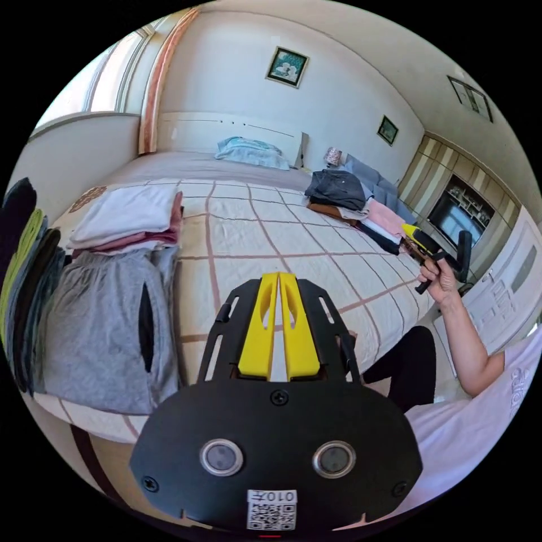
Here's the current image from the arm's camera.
(1) Please report the distance between the lens and the point at 192,244.
A. 25.3 cm
B. 46.2 cm
C. 153.9 cm
D. 84.4 cm
Solution: B
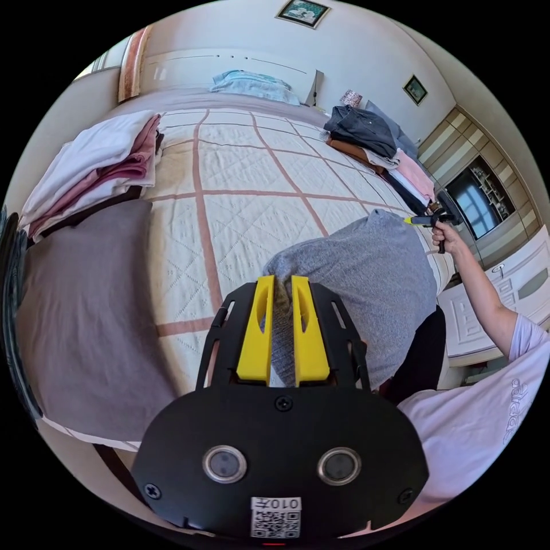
(2) Please report the distance between the lens and the point at 333,175.
A. 44.8 cm
B. 26.8 cm
Solution: A
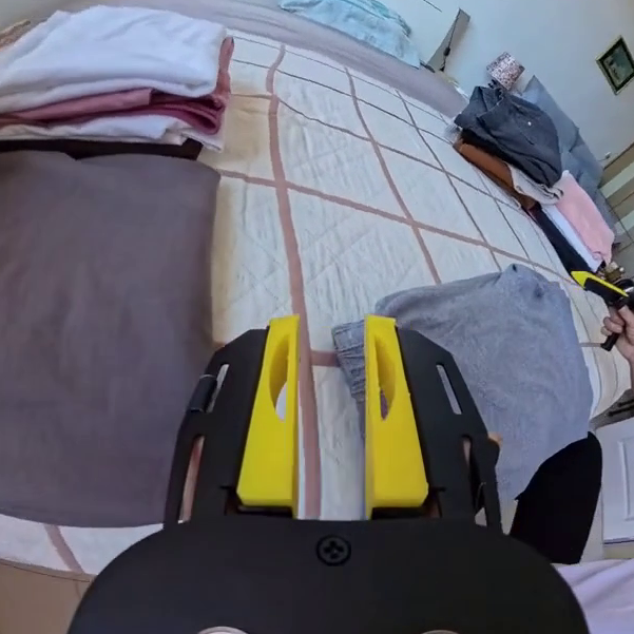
(3) Please report the distance between the lens and the point at 113,322.
A. 10.2 cm
B. 32.6 cm
C. 18.3 cm
Solution: C
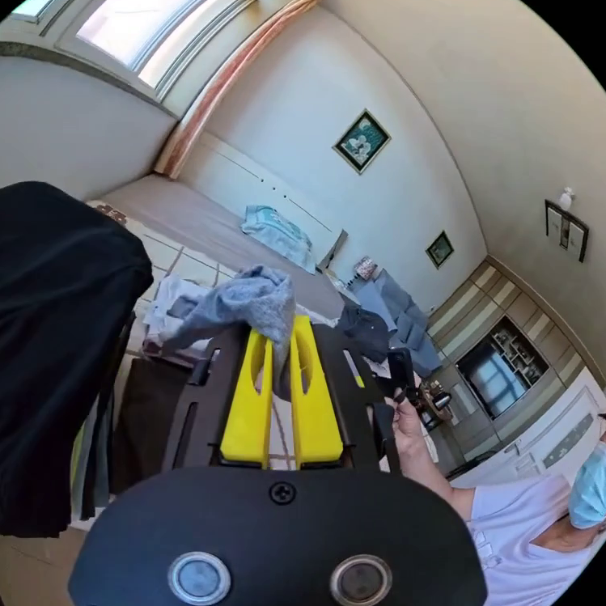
(4) Please report the distance between the lens and the point at 440,277.
A. 182.0 cm
B. 414.1 cm
C. 120.7 cm
D. 274.5 cm
Solution: B
